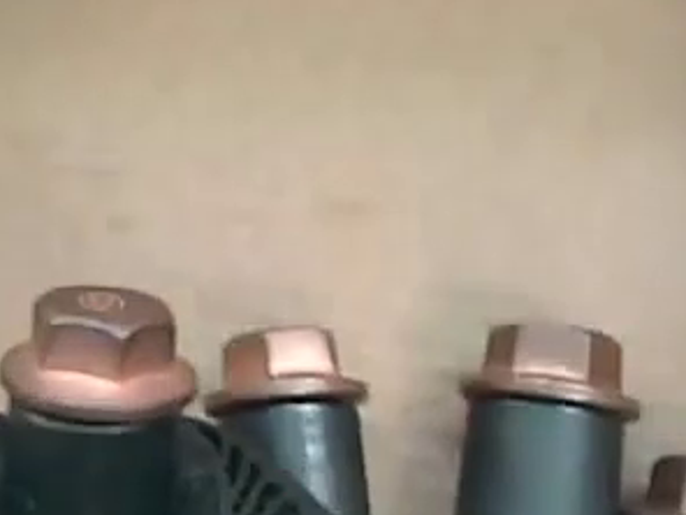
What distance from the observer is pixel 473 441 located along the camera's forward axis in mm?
142

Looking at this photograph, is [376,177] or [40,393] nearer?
[40,393]

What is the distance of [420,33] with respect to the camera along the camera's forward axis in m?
0.182

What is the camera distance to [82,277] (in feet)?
0.576

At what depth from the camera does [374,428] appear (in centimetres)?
16.0

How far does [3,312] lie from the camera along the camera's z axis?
0.175m

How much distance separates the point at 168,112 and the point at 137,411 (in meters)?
0.085

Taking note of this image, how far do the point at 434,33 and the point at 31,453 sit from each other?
10.5 cm

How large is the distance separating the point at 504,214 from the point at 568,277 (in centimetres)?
1.4

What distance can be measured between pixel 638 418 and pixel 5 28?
0.132m

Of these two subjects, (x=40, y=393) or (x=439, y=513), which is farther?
(x=439, y=513)

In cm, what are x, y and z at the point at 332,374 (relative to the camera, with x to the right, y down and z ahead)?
(-0.1, 1.6, 14.6)

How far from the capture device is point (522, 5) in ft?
0.593

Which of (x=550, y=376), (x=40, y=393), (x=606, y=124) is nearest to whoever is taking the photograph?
(x=40, y=393)

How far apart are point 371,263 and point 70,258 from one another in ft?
0.172

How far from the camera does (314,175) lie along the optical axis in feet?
0.577

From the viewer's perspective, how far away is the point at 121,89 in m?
0.187

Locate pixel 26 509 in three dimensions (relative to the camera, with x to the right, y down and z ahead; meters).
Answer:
(-0.035, 0.028, 0.112)

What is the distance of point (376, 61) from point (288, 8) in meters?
0.020

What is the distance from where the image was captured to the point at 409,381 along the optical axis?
0.530 ft

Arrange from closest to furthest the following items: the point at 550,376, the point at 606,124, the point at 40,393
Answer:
1. the point at 40,393
2. the point at 550,376
3. the point at 606,124

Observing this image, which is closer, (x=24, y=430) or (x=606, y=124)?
(x=24, y=430)

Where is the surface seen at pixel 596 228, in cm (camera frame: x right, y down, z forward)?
(3.8, -0.4, 16.6)
